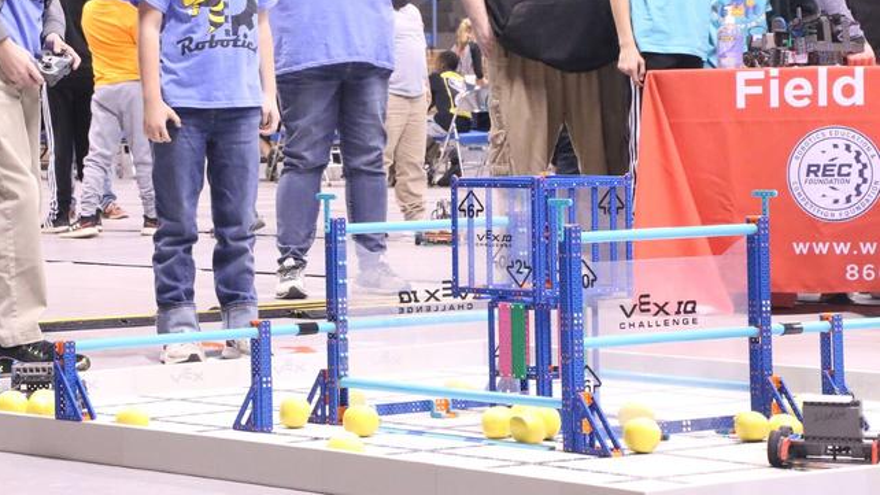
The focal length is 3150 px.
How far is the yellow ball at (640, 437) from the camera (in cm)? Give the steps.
Edge pixels: (622, 435), (662, 435)
Physical size ≈ 7.7 cm
Apparent size = 662 - 622 = 40 px
Distance from the camera = focal length · physical size / apparent size = 3150 · 7.7 / 40 = 606.4 cm
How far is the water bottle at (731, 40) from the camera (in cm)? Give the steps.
Edge pixels: (732, 4), (730, 68)
Physical size ≈ 21.5 cm
Apparent size = √((732 - 730)² + (68 - 4)²) = 64 px
Distance from the camera = focal length · physical size / apparent size = 3150 · 21.5 / 64 = 1058.2 cm
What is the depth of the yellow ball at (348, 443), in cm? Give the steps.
Edge pixels: (326, 443), (365, 445)
Physical size ≈ 7.6 cm
Apparent size = √((365 - 326)² + (445 - 443)²) = 39 px
Distance from the camera = focal length · physical size / apparent size = 3150 · 7.6 / 39 = 613.8 cm
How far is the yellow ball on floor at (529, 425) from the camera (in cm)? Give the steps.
Edge pixels: (509, 427), (544, 427)
Physical size ≈ 7.4 cm
Apparent size = 544 - 509 = 35 px
Distance from the camera = focal length · physical size / apparent size = 3150 · 7.4 / 35 = 666.0 cm
